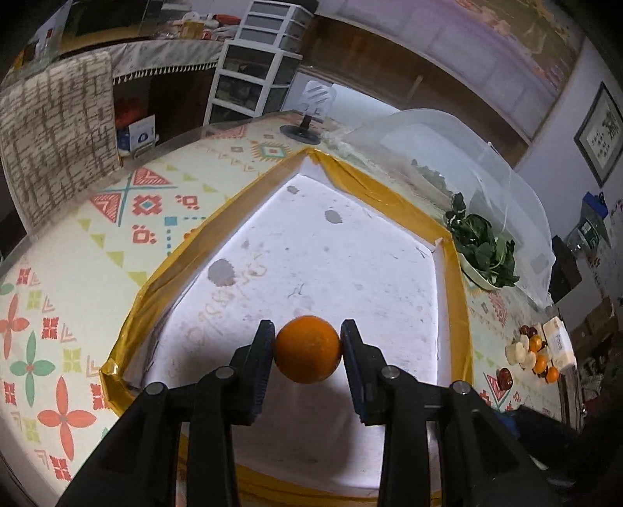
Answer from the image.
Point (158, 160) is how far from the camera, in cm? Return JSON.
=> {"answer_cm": 22.7}
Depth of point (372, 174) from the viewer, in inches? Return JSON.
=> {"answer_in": 16.1}
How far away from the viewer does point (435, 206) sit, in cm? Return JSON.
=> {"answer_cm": 43.9}
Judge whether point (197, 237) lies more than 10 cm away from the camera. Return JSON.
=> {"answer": true}
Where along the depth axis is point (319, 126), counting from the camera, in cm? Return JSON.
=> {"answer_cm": 48.2}
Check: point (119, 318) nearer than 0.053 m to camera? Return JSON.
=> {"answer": false}
